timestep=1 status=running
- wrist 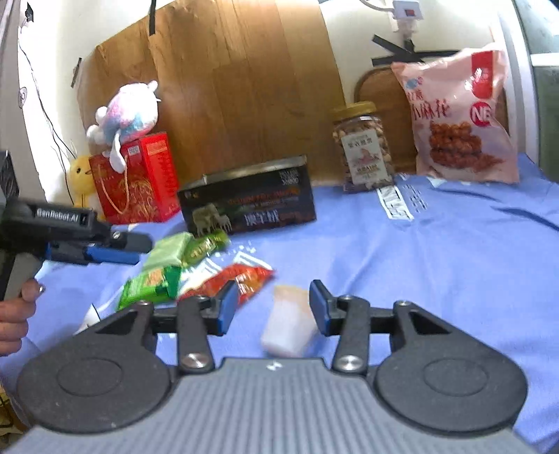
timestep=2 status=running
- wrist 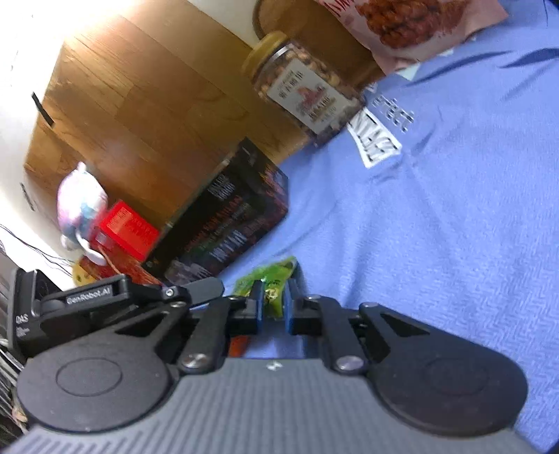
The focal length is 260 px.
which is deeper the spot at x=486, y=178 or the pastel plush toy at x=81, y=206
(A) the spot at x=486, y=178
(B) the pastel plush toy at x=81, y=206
B
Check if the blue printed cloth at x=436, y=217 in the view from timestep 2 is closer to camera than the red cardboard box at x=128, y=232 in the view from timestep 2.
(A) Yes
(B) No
A
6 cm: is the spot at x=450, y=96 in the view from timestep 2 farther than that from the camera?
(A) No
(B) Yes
B
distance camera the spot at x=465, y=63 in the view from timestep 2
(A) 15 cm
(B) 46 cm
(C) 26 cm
A
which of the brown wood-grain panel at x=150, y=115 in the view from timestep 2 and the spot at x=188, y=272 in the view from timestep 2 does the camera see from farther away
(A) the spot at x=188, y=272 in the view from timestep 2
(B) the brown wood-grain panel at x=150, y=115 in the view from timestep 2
B
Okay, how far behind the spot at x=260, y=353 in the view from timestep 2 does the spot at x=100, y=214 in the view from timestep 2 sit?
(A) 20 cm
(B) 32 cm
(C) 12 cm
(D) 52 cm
B
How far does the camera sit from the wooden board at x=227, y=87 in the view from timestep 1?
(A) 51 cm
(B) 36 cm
A
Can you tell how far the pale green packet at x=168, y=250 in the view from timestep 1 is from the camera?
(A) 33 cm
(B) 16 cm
A
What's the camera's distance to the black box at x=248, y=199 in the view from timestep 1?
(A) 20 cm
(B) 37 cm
B
